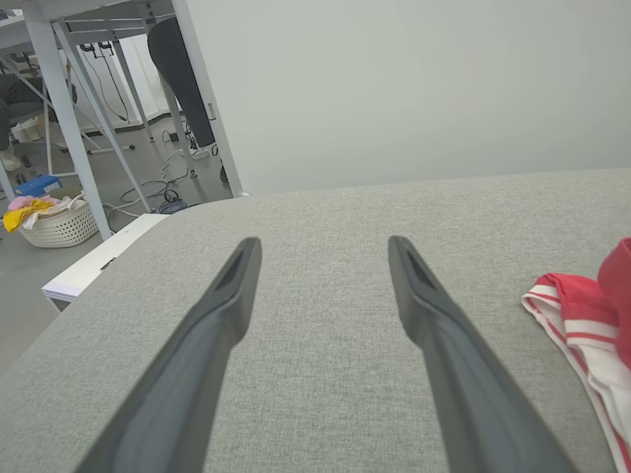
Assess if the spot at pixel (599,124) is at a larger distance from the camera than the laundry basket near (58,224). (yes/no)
no
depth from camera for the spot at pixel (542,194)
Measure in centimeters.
I'd say 35.8 centimeters.
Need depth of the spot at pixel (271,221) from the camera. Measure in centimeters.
Somewhere near 40.3 centimeters.
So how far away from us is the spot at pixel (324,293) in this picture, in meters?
About 0.279 meters from the camera.
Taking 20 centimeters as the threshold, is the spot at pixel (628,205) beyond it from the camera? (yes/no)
yes
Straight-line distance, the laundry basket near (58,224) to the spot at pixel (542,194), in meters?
Estimated: 1.472 meters.
